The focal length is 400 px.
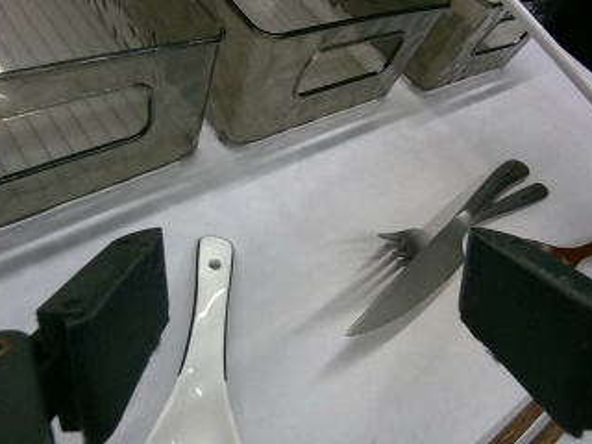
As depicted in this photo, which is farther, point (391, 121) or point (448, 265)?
point (391, 121)

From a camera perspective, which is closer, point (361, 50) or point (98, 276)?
point (98, 276)

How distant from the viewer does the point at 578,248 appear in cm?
27.9

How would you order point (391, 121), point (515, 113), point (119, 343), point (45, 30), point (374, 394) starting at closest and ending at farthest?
1. point (119, 343)
2. point (374, 394)
3. point (45, 30)
4. point (391, 121)
5. point (515, 113)

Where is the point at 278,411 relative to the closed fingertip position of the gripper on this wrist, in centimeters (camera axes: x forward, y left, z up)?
(5.3, 1.3, -7.2)

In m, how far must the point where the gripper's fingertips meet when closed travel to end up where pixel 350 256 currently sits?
0.112

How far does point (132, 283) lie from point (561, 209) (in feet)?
1.083

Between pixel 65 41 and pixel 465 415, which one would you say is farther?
pixel 65 41

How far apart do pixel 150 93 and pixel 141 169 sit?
1.97 inches

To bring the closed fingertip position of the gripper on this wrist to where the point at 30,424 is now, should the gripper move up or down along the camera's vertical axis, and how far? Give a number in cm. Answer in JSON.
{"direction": "down", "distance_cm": 1.7}

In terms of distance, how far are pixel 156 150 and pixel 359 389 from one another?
0.148 m

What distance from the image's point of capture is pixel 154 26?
0.206 m

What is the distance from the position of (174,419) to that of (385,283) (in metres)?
0.126

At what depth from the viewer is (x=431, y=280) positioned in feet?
0.677

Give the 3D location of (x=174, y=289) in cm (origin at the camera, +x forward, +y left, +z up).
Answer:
(18.0, 5.5, -3.1)

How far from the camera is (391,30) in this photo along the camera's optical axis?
0.230m

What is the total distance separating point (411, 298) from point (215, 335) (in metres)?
0.094

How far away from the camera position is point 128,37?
0.766 ft

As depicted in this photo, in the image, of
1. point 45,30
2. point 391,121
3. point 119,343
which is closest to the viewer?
point 119,343

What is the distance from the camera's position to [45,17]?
236 millimetres

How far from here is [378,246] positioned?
0.232m

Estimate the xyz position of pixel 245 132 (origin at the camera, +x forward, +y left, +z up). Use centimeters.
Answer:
(22.5, 2.9, 5.0)

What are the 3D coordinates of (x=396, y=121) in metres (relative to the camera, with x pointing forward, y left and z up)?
(0.300, -0.074, 0.075)

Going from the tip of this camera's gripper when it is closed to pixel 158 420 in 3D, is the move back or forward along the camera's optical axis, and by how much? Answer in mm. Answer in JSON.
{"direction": "forward", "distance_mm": 30}

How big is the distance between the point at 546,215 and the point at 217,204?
0.242m

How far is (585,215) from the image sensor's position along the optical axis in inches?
12.44

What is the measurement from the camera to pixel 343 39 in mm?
207
